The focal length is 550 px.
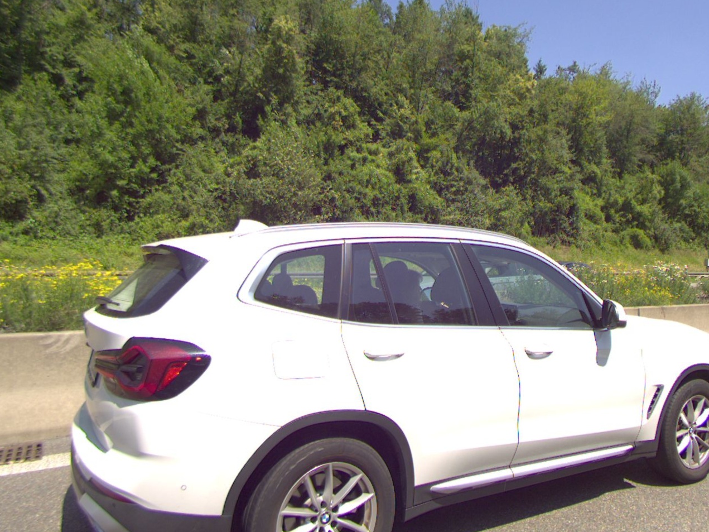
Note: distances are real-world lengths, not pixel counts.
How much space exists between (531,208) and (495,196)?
8130 mm

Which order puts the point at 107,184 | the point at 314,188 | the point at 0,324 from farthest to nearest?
the point at 314,188 → the point at 107,184 → the point at 0,324

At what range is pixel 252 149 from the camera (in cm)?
3283

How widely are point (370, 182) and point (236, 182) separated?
35.4ft

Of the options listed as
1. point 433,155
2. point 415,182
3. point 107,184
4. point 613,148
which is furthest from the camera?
point 613,148

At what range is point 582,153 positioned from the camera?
60.1 m

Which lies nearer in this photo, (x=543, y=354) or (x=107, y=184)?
(x=543, y=354)

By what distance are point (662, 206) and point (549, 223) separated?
1633 centimetres

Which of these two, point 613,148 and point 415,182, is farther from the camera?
point 613,148

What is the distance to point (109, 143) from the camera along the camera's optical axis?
29.5 m

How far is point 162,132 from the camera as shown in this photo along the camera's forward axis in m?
32.6

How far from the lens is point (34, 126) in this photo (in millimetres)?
30323

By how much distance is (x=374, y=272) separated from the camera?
4.34m

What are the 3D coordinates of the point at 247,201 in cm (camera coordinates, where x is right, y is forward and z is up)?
(-612, 3184, 357)

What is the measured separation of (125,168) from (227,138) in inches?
256

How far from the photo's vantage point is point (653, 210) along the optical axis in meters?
54.0

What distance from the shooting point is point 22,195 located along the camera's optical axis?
28436 mm

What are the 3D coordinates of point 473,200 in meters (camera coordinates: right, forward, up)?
(9.08, 41.35, 4.81)

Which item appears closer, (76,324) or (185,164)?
(76,324)

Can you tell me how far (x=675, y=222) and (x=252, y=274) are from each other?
200 ft

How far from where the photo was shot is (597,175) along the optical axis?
200ft

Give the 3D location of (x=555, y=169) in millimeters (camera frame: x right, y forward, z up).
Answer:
(18663, 50149, 8524)

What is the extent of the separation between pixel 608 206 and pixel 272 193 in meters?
37.0
